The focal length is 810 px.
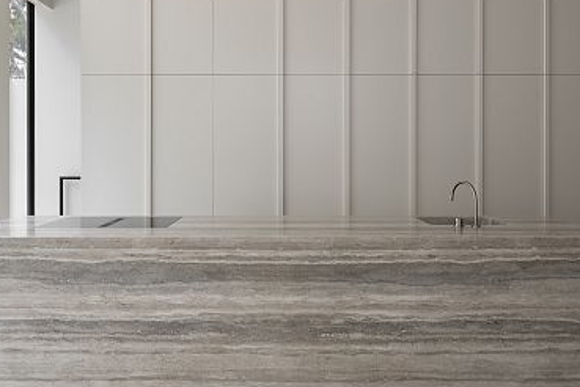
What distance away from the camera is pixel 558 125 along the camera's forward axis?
630cm

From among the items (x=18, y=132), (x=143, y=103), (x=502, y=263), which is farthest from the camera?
(x=18, y=132)

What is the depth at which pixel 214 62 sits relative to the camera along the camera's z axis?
6.22 m

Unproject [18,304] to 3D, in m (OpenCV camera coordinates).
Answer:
(-1.18, 0.48, 3.55)

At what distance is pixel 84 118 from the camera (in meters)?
6.22

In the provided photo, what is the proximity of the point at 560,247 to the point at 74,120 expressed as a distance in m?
5.60

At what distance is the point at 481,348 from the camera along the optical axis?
3587mm

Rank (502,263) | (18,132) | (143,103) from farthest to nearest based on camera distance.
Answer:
1. (18,132)
2. (143,103)
3. (502,263)

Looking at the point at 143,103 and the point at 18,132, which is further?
the point at 18,132

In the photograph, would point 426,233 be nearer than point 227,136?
Yes

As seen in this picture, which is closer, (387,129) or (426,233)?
(426,233)

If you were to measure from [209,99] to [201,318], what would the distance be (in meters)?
2.97

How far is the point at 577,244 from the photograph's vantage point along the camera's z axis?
3.57 m

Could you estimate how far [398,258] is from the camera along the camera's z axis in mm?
3583

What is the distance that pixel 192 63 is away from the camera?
245 inches

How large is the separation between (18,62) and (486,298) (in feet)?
18.0

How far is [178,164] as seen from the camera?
6270mm

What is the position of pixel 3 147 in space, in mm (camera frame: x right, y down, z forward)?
(-2310, -375, 6525)

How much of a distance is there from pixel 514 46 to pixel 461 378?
3.45 m

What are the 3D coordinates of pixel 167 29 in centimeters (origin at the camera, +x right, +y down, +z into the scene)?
(-95, -127, 620)

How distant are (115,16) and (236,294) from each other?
3385 mm

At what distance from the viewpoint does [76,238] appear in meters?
3.54

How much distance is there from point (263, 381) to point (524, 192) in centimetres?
347
